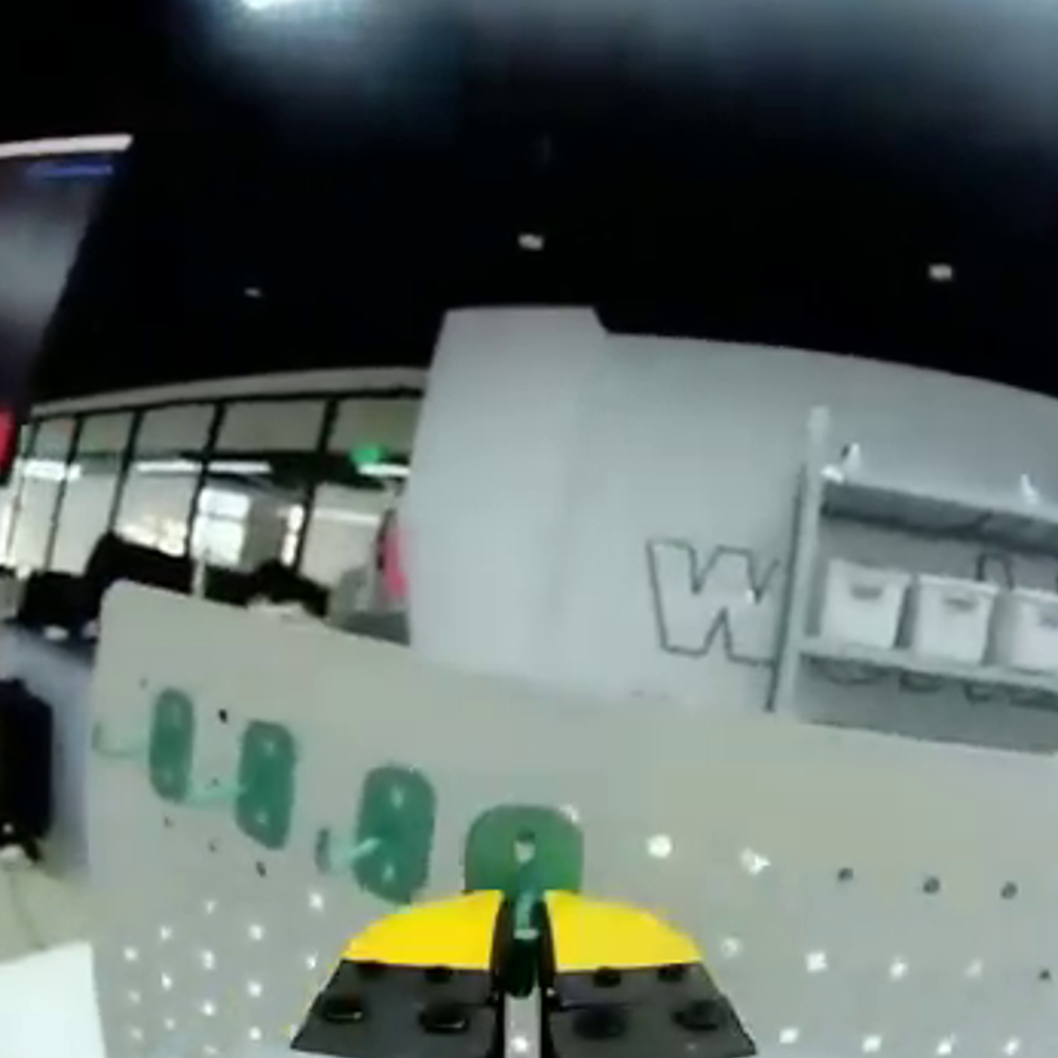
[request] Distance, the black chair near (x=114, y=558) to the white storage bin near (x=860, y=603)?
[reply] 112.0 inches
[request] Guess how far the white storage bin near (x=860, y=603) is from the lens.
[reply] 71.6 inches
